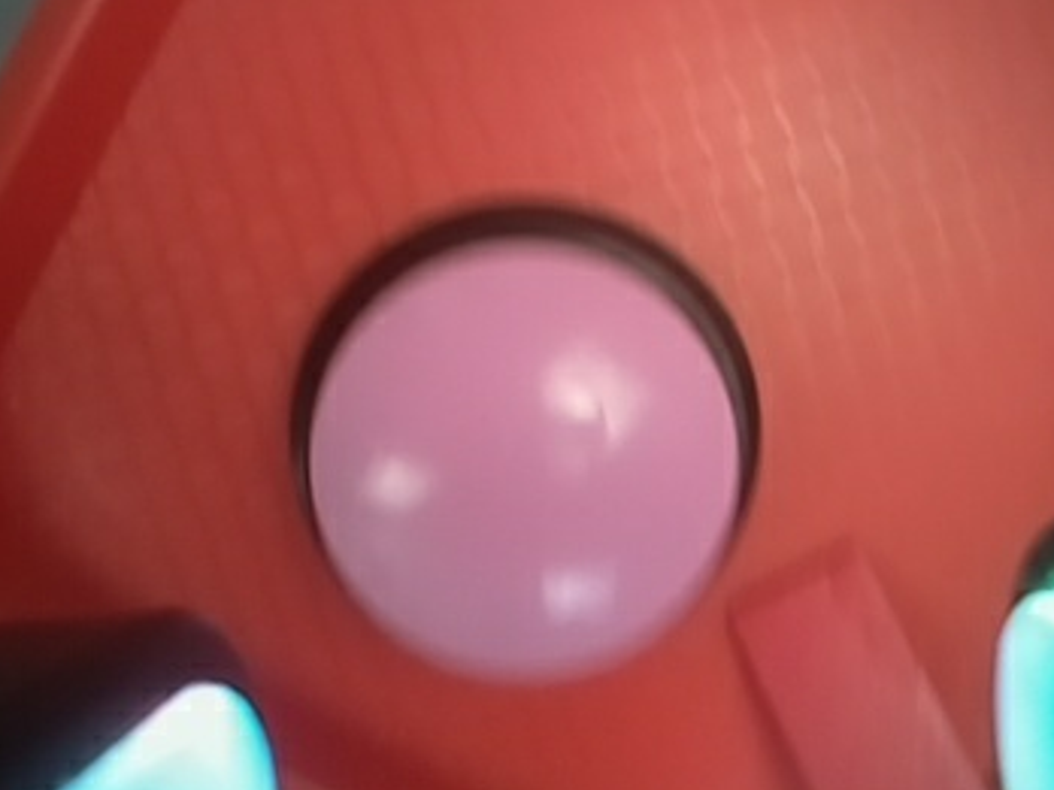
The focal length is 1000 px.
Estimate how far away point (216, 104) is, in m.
0.19
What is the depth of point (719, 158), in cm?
19.7
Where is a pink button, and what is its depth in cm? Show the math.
Position in the image: (528, 479)
Endpoints: (523, 237), (523, 679)
Size in pixels = 679 - 237 = 442 px
Real size: about 7.2 cm
Distance from the camera = focal length * real size / size in pixels = 1000 * 7.2 / 442 = 16.3 cm
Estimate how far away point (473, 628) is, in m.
0.16
